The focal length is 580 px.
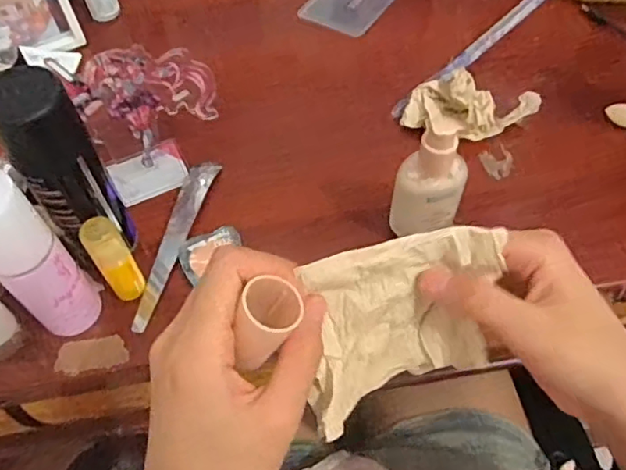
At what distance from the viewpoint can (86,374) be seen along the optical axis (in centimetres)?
36.8

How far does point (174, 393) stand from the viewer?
0.737 feet

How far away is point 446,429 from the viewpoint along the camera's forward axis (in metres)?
0.56

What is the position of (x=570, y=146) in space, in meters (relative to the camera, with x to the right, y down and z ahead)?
(0.206, -0.071, 0.467)

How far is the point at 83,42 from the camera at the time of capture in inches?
20.85

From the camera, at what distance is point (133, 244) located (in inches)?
16.04

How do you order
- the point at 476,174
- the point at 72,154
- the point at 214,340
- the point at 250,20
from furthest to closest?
the point at 250,20 → the point at 476,174 → the point at 72,154 → the point at 214,340

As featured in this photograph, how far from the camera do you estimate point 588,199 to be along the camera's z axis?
473 mm

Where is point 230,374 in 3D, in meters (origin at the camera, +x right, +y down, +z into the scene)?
(-0.033, 0.055, 0.231)

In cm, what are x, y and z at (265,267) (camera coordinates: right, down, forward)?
(-1.9, 1.3, 23.9)

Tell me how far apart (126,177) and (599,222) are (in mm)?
377

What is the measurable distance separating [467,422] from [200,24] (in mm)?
654

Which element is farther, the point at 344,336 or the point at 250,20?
the point at 250,20

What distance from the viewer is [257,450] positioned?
23.2 cm

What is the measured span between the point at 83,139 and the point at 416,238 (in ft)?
0.67

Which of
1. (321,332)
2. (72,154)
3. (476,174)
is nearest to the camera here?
(321,332)

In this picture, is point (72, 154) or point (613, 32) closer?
point (72, 154)

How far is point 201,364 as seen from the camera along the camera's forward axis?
0.22 meters

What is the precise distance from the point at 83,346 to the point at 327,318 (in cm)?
19.1

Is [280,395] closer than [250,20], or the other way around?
[280,395]

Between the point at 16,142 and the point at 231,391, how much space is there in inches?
7.24

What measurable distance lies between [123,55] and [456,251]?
0.780 feet

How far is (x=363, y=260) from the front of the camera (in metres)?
0.26
